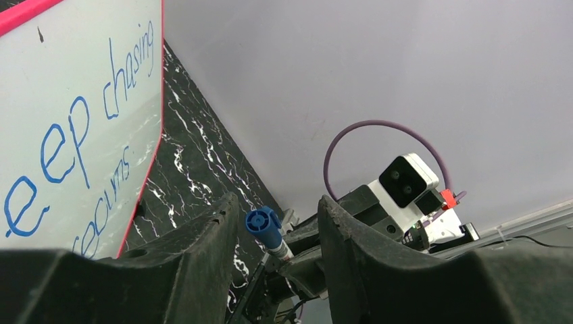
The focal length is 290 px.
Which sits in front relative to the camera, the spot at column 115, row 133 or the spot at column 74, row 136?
spot at column 74, row 136
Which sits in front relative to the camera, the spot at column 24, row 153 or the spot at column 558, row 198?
spot at column 24, row 153
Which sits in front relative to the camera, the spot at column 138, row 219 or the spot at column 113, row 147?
spot at column 113, row 147
